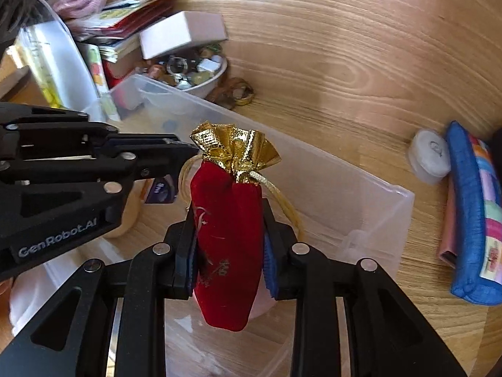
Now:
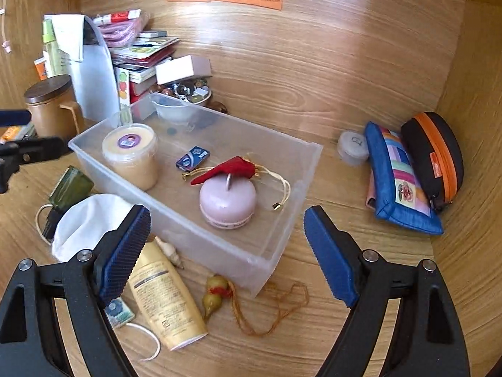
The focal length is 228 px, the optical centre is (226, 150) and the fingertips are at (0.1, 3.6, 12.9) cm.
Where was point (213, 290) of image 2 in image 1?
out of view
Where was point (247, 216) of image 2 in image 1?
[266, 309]
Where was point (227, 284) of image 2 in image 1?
out of view
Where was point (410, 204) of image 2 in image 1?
[492, 275]
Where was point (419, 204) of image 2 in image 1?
[499, 272]
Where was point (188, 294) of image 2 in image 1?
out of view
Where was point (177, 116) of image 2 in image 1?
[174, 107]
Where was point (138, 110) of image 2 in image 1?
[121, 97]
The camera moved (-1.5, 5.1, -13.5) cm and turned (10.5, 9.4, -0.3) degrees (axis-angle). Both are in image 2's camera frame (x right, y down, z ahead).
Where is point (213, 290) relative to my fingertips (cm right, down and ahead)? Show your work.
Same point in image 1: out of view, so can't triangulate
Estimated depth ≈ 17.3 cm
Right of the camera ≈ -1.1 cm
Down from the camera ≈ 12.3 cm
Offset = (right, down, depth) - fingertips = (-1.1, 12.3, 17.3) - (0.1, 3.6, 12.9) = (-1.2, 8.7, 4.4) cm
If I closed now, would that point be between the fingertips? no
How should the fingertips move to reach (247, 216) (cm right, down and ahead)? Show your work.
Same point in image 1: (266, 309)
Lens distortion: too large to triangulate
Estimated depth ≈ 23.2 cm
Right of the camera ≈ 2.2 cm
Down from the camera ≈ 6.9 cm
Offset = (right, down, depth) - fingertips = (2.2, 6.9, 23.2) - (0.1, 3.6, 12.9) = (2.1, 3.3, 10.3) cm
If I closed now, would that point be between the fingertips? no
